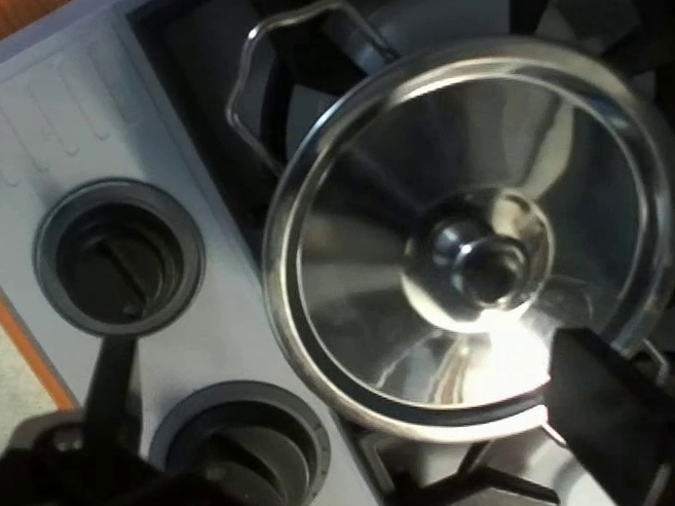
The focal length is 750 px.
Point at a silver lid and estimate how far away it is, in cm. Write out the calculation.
Location: (477, 227)
Edge pixels: (301, 374), (641, 98)
Size in pixels = sqrt((641 - 301)**2 + (374 - 98)**2) = 438 px
Physical size ~ 10.0 cm
Depth = focal length * physical size / size in pixels = 750 * 10.0 / 438 = 17.1 cm
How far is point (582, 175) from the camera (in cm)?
17.7
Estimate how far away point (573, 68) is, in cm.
16.5
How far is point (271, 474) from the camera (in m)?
0.24
